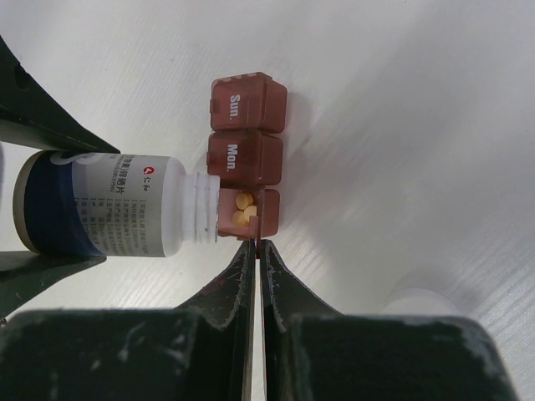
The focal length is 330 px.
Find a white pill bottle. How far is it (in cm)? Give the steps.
Pixel: (89, 204)
Edges: (13, 201), (218, 210)
Apparent size = sqrt((218 - 13)^2 + (210 - 201)^2) = 205 px
Real size: about 8.4 cm
Distance from the camera = focal length * real size / apparent size = 330 * 8.4 / 205 = 13.5 cm
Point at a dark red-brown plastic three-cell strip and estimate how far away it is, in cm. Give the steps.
Pixel: (247, 104)
Edges: (239, 238), (250, 74)
Apparent size = sqrt((250 - 239)^2 + (238 - 74)^2) = 164 px
Real size: about 8.6 cm
Distance from the camera = focal length * real size / apparent size = 330 * 8.6 / 164 = 17.3 cm
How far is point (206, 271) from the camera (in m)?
0.21
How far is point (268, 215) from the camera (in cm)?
17.3
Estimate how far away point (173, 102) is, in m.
0.22
